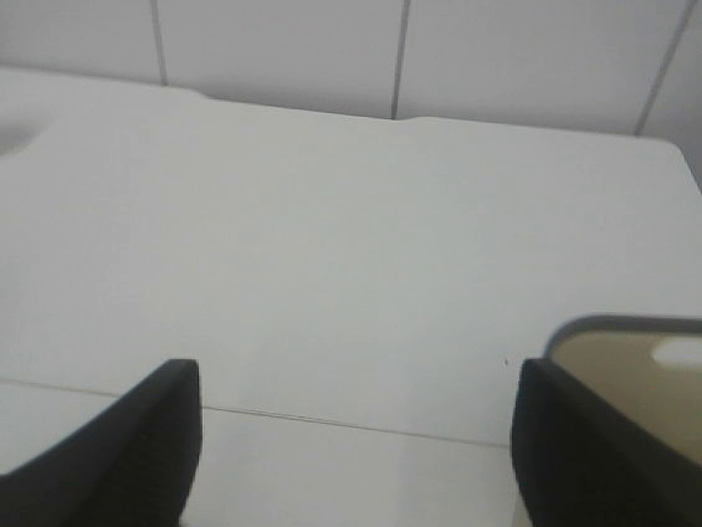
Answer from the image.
### Work out how far point column 656, row 211 is from the camera's viewpoint.
Roughly 60.5 cm.

### What's the camera's distance to point column 78, row 323?
46.9 cm.

### What is the depth value of point column 127, row 124?
I'd estimate 66.9 cm.

### Taking depth into account, what's the distance between point column 656, row 211 and point column 127, row 124?
Best guess: 55.0 cm.

### how far away is point column 267, row 75 from the camera in this shot
Depth: 71.2 cm.

### Point column 508, row 8 is how far from the camera?
About 64.5 cm.

